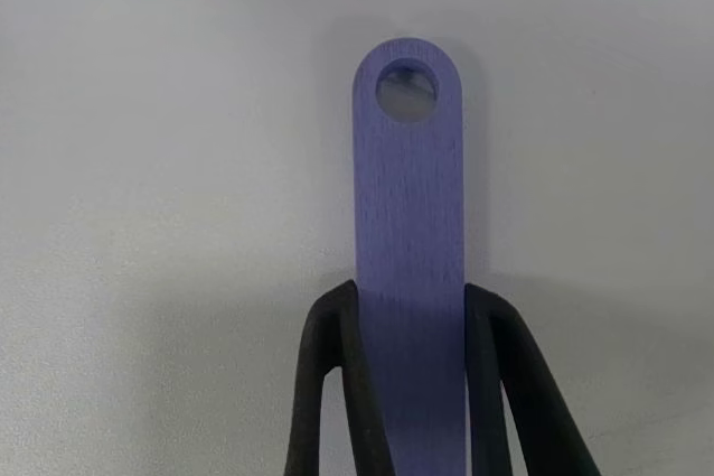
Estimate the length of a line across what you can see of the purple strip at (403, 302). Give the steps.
Real size ≈ 1.6 cm
Edges: (359, 304), (463, 301)
Size in the image = √((463 − 359)² + (304 − 301)²) = 104 px
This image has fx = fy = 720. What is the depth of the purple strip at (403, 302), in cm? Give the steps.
Distance = focal length × real size ÷ size in the image = 720 × 1.6 ÷ 104 = 11.1 cm
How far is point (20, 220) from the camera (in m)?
0.127
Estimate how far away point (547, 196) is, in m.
0.124
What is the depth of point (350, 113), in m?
0.124
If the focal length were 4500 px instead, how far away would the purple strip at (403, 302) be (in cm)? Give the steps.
Distance = focal length × real size ÷ size in the image = 4500 × 1.6 ÷ 104 = 69.2 cm
